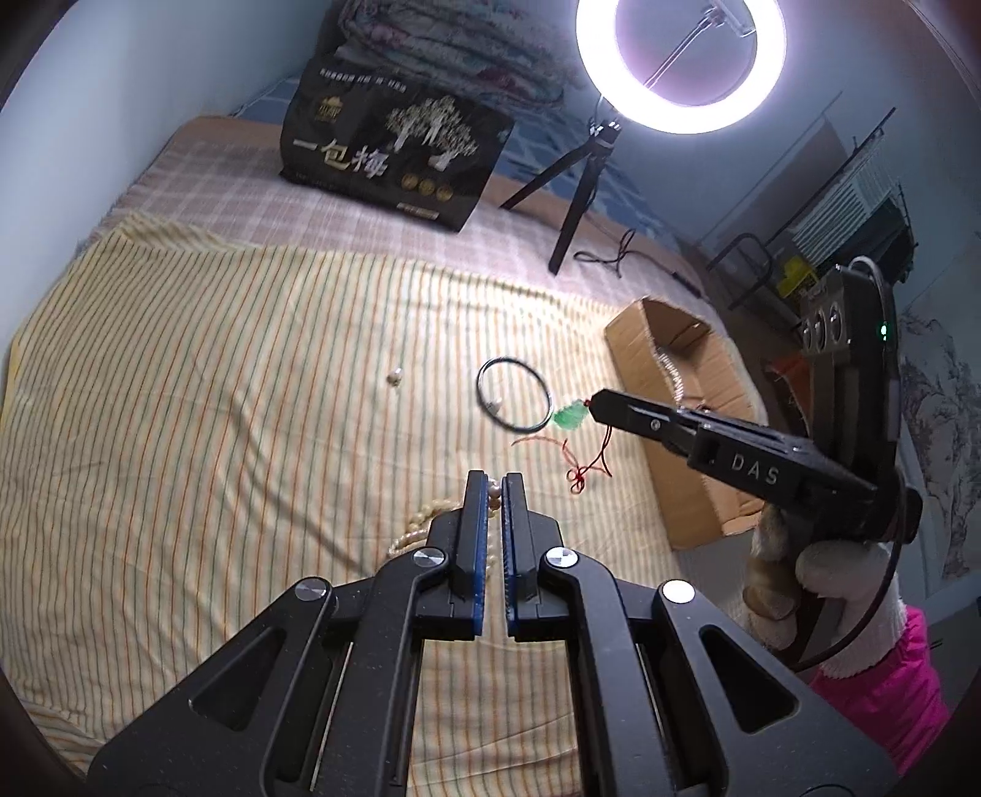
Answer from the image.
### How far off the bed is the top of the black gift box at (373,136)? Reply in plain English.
Measured up from the bed, the highest point of the black gift box at (373,136) is at 13.0 cm.

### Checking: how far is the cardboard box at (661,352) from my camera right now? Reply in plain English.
The image puts the cardboard box at (661,352) at a depth of 45.4 cm.

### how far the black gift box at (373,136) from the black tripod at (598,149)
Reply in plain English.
The black gift box at (373,136) and the black tripod at (598,149) are 25.3 cm apart.

